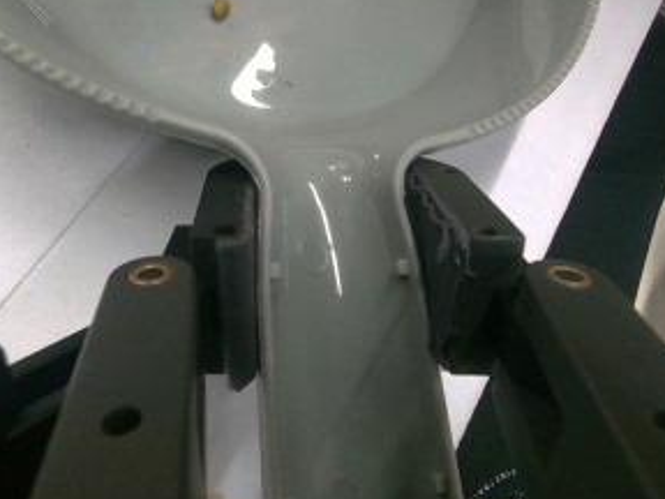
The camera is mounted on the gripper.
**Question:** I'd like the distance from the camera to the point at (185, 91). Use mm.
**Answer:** 115

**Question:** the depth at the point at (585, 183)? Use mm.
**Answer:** 268

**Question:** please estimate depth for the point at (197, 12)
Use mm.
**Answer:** 121

